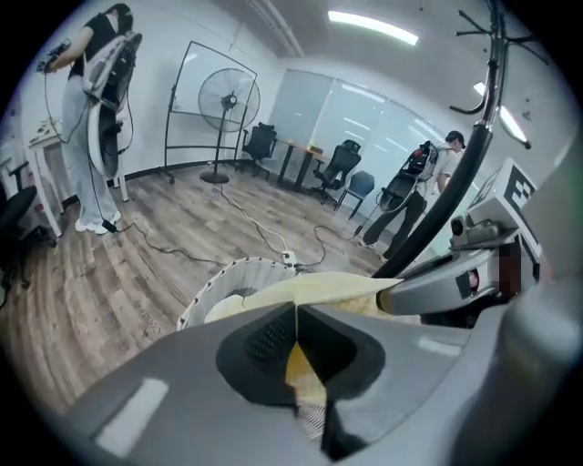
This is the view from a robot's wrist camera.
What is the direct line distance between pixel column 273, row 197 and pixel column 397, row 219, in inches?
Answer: 101.9 in.
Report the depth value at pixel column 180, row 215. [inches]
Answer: 37.2 in.
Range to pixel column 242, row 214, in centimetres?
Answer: 125.3 cm.
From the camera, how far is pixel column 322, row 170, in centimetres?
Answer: 246.0 cm.
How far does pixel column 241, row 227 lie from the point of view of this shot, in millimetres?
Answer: 1095 mm.
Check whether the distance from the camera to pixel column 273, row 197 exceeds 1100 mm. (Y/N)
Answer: Y.
